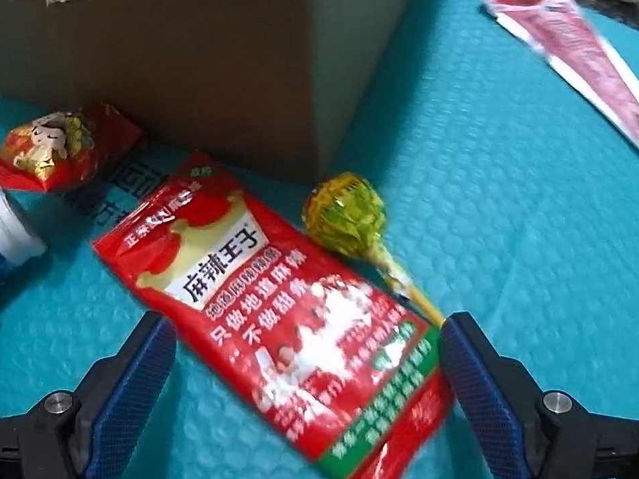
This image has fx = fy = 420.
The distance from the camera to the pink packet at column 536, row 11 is 0.207 meters.
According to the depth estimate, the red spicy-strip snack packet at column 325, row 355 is 0.115 meters from the camera.
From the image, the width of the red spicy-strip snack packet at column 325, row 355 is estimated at 0.052 meters.
